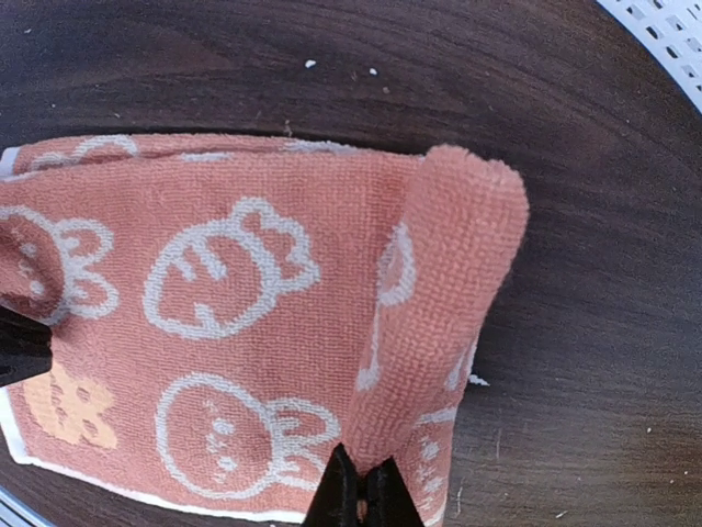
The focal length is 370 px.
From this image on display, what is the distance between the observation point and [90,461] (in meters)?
0.111

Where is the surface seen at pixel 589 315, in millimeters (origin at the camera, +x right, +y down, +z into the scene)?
(88, 20, 120)

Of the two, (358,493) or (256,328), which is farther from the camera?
(256,328)

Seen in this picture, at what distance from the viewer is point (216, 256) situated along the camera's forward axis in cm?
10.7

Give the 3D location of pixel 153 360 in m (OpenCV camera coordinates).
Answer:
(-0.069, 0.034, 0.110)

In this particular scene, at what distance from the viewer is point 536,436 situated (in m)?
0.125

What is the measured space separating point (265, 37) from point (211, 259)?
0.080m

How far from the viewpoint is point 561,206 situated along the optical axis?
11.7cm

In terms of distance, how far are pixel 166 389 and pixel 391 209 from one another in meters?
0.095

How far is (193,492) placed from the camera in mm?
111

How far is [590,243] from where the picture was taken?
0.118m

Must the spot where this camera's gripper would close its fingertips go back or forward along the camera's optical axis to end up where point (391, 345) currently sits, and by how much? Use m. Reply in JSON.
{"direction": "back", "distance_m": 0.021}

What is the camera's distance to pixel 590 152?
0.376ft

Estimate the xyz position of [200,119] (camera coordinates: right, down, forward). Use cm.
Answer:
(-5.5, -5.0, 11.7)

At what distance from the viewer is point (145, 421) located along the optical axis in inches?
4.33

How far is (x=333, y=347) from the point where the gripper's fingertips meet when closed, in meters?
0.035

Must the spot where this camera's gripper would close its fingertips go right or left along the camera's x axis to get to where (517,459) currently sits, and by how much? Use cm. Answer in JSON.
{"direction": "right", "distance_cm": 6.3}

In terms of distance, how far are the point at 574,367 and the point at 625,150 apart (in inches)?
3.41

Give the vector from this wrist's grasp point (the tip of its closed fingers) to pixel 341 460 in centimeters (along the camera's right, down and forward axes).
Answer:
(-0.5, -0.8, -1.3)

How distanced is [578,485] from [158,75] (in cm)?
24.8

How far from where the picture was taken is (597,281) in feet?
0.391

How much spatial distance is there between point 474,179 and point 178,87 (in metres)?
0.112

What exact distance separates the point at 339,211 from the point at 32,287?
12.2 cm

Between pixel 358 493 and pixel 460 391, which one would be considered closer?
pixel 358 493
